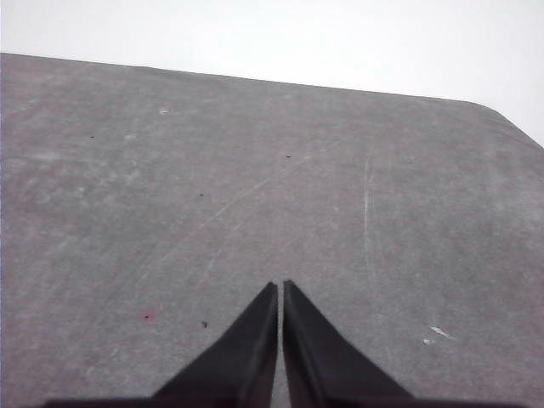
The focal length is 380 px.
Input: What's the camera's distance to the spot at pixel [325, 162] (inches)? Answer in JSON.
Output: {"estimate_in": 17.7}
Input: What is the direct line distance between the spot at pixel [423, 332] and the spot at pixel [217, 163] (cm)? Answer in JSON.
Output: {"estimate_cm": 26.5}
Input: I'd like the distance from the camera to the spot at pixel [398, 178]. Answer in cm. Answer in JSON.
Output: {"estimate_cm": 43.6}
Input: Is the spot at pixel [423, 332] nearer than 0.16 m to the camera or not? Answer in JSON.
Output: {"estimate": false}
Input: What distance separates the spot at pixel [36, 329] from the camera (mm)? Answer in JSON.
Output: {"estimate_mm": 231}
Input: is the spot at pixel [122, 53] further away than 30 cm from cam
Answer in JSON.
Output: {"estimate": true}
